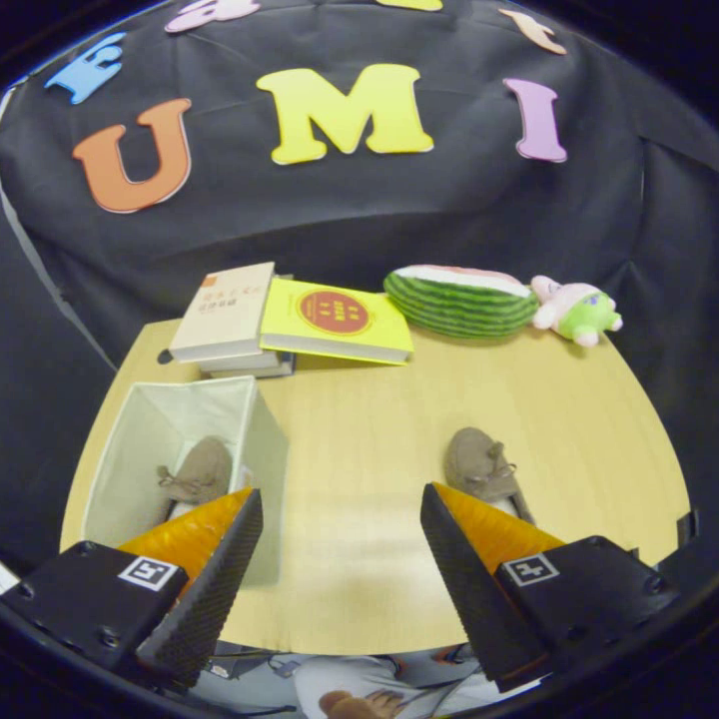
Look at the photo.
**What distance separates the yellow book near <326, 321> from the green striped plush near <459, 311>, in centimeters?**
23.4 centimeters

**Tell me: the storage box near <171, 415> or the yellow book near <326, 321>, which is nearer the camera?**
The storage box

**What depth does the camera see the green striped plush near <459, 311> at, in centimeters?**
53.4 centimeters

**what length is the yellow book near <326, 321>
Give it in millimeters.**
259 millimeters

